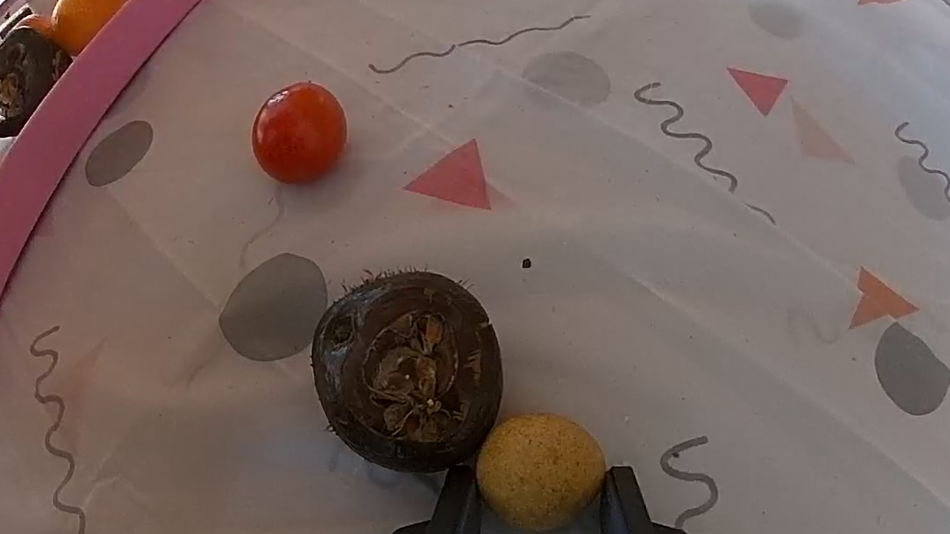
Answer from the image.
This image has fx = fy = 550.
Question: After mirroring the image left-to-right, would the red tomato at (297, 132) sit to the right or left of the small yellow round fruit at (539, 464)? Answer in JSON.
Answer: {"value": "right"}

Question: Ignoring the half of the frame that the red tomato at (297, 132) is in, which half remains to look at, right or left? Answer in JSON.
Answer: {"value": "right"}

